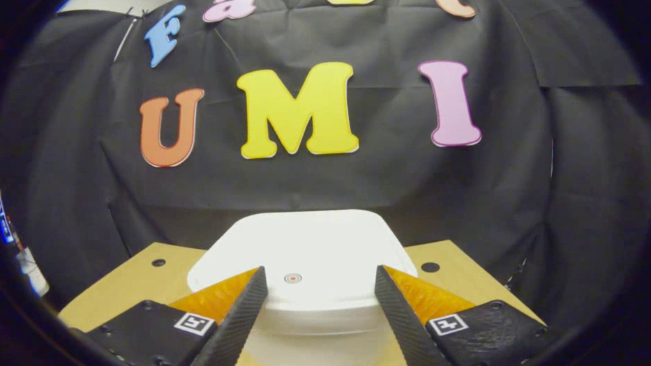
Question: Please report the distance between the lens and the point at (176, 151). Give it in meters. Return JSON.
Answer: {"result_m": 0.635}

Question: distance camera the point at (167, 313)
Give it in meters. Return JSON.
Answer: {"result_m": 0.063}

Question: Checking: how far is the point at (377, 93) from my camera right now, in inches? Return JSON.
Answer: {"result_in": 22.7}

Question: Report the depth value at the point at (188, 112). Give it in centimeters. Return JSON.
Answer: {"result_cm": 61.7}

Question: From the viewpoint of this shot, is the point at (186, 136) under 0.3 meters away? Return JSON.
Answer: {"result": false}

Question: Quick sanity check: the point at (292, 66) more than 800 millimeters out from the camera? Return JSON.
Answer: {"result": false}

